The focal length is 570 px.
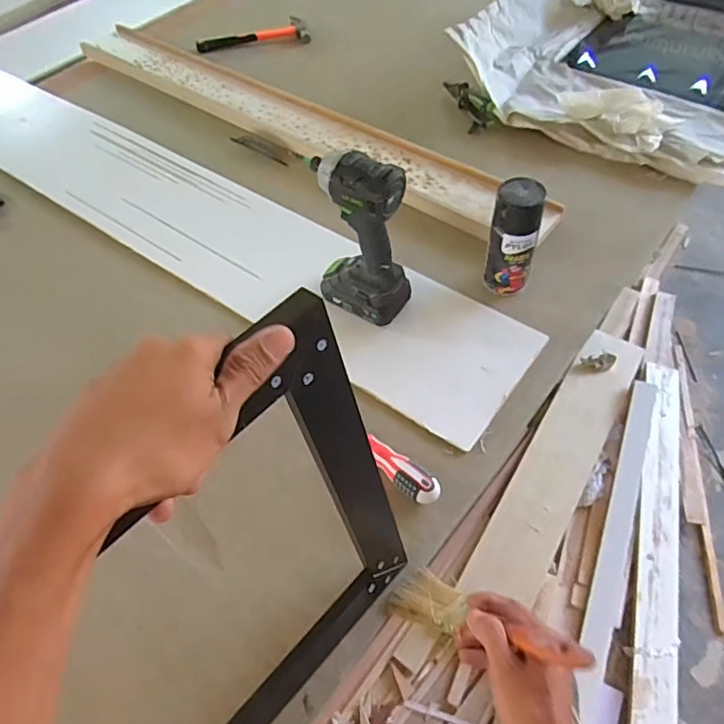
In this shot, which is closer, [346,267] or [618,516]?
[346,267]

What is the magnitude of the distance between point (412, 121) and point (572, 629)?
1121mm

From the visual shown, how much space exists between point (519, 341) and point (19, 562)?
65.6 centimetres

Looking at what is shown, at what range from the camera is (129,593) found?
626 mm

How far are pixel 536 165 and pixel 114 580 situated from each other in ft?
2.92

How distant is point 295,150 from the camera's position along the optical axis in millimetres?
1038

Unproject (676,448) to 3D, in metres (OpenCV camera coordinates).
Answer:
(0.801, 0.219, 1.450)

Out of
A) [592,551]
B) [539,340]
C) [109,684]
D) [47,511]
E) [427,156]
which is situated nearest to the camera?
[47,511]

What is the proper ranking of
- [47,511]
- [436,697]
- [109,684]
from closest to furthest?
1. [47,511]
2. [109,684]
3. [436,697]

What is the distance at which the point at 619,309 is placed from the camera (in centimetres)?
169.5

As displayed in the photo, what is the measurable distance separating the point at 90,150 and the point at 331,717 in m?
1.22

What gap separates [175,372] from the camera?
0.29 m

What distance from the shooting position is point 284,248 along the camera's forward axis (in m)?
0.89

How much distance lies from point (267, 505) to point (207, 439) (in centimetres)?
38.8

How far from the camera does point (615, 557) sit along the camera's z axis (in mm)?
1309

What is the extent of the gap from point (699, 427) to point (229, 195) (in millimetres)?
1319

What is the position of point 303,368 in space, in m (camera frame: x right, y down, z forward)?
(-0.038, 0.004, 0.370)

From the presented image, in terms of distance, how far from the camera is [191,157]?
106.7 cm

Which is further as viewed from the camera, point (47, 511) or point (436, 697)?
point (436, 697)

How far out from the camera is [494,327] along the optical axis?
784 millimetres

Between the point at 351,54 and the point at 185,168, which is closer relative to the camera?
the point at 185,168

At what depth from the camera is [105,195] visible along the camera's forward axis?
99.4 cm

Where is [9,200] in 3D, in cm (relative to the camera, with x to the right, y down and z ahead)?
(-61.0, -28.0, 98.7)
